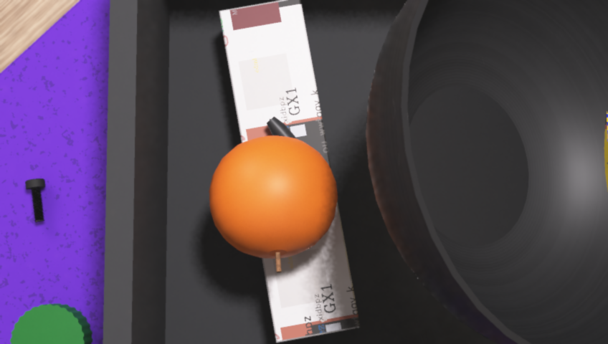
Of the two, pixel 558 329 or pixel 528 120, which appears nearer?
pixel 558 329

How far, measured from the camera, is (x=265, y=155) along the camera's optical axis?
0.495 metres

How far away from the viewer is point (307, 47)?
0.563 metres

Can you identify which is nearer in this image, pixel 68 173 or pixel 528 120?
pixel 528 120

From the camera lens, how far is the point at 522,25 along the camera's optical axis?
0.497m

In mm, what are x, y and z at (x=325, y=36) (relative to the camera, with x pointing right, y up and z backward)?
(13, 82, -604)

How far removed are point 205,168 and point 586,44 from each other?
23.0 cm

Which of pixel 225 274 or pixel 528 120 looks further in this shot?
pixel 225 274

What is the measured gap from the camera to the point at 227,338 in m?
0.584

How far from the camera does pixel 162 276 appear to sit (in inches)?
22.53

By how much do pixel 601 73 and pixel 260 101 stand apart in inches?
7.20

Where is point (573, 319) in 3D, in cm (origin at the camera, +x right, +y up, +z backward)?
(12.6, -6.8, -46.5)

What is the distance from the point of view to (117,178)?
1.565 ft

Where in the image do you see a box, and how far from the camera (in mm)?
(292, 99), 560 mm

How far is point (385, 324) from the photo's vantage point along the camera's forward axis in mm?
585

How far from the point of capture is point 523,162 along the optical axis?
0.509m

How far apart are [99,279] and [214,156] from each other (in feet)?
0.326

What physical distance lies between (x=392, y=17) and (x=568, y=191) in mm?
162
